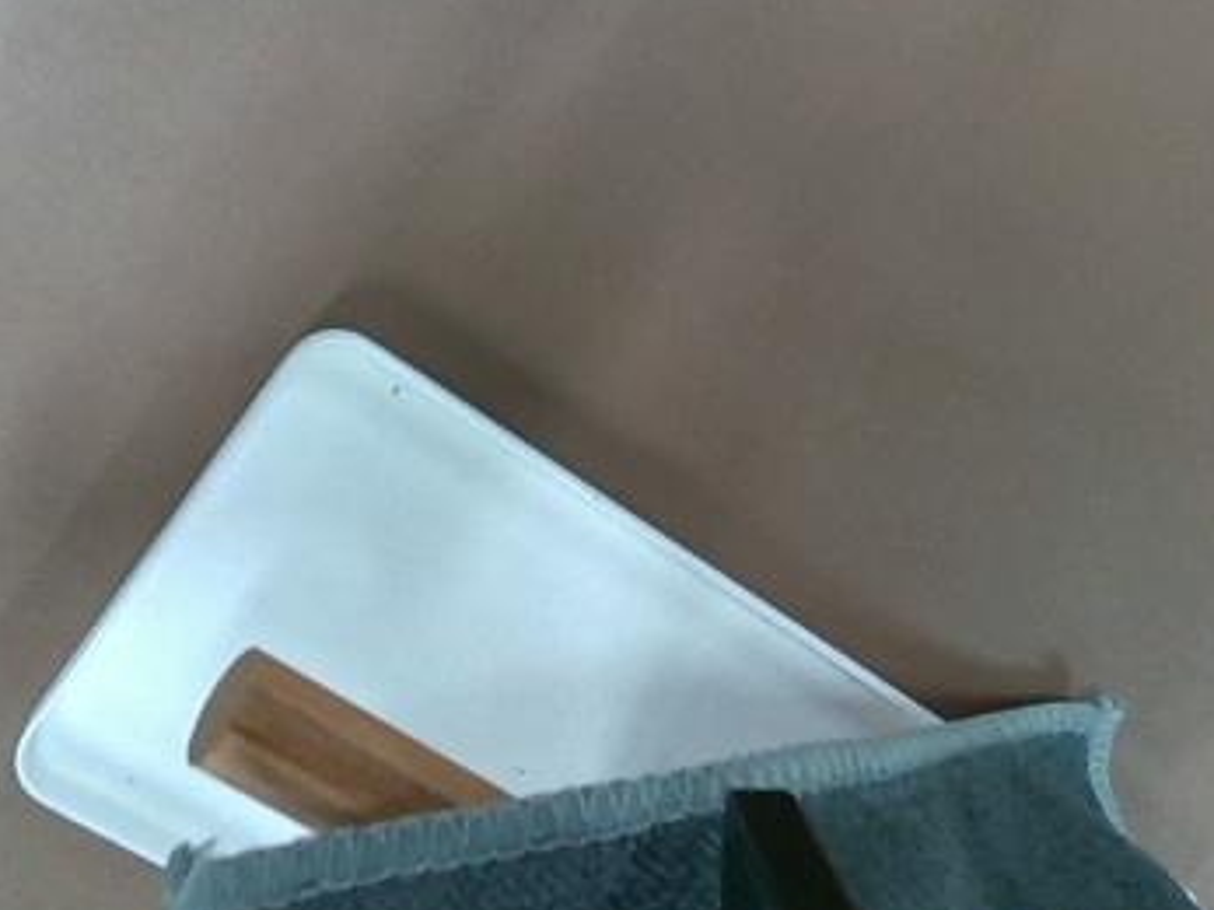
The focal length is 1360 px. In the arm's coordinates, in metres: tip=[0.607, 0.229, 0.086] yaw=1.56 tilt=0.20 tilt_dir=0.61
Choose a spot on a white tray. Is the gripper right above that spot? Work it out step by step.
White tray: pixel (369, 533)
Spot straight below the gripper: (338, 818)
Gap right in the image ≈ 0.011 m
Gap up in the image ≈ -0.004 m
Image right, in the arm's axes = (cos(yaw), sin(yaw)) = (cos(1.56), sin(1.56)) = (0.011, 1.000)
Image up, in the arm's axes = (-sin(yaw), cos(yaw)) = (-1.000, 0.011)
Move = gap right × image right + gap up × image up = 0.011 × (0.011, 1.000) + (-0.004) × (-1.000, 0.011) = (0.004, 0.011) m
New position = tip + move = (0.607, 0.229) + (0.004, 0.011) = (0.611, 0.240) m
Distance to move = √(0.004² + 0.011²) = 0.012 m
Lined up (within 0.02 m)? 0.012 < 0.02, so yes
